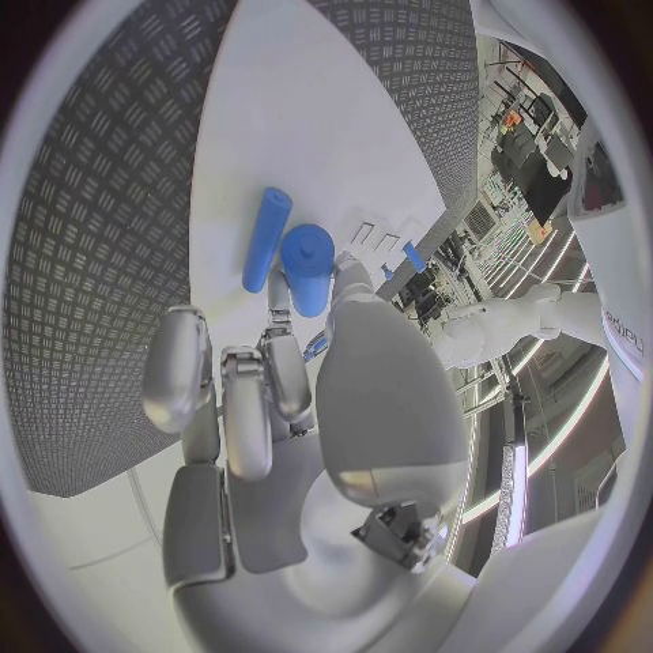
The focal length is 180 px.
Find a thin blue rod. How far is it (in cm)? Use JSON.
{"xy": [265, 241], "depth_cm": 8.1}
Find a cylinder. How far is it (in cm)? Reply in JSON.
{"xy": [309, 267], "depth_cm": 10.7}
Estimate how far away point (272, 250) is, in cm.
8.7
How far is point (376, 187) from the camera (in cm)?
12.0
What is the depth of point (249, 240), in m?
0.093
